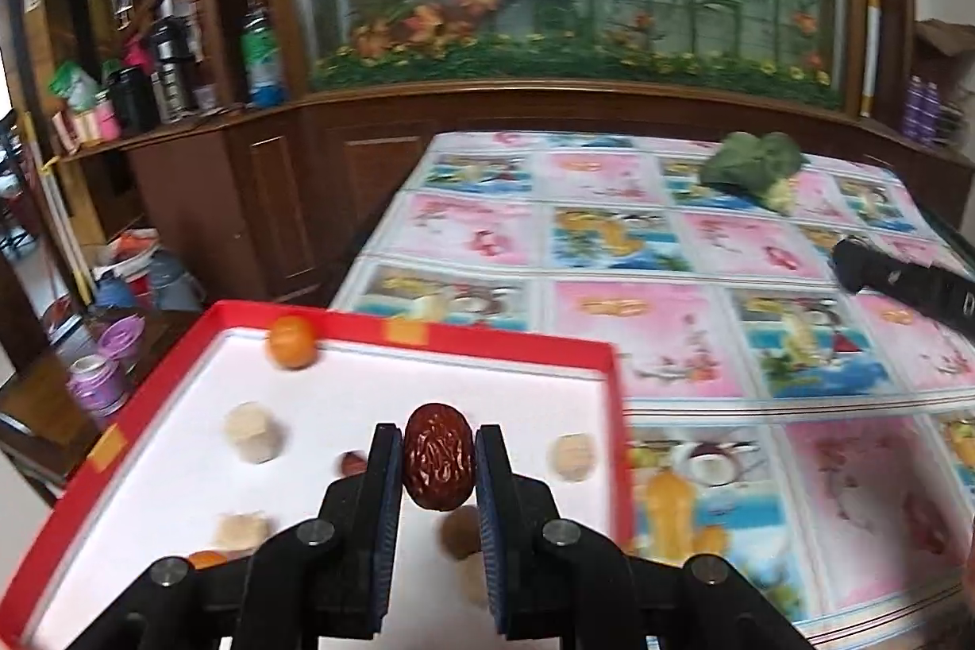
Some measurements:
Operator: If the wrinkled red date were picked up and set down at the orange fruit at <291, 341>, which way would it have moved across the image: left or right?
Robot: left
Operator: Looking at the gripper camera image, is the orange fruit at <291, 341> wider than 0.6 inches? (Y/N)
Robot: Y
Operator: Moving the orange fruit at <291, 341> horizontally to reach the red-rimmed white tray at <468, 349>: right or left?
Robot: right
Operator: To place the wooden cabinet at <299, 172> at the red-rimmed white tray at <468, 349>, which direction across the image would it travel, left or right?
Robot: right
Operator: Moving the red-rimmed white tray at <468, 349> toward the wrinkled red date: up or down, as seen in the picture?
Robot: down
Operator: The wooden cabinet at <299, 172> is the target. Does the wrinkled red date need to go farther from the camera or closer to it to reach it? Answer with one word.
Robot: farther
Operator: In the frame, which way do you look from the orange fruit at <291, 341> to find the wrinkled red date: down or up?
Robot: down
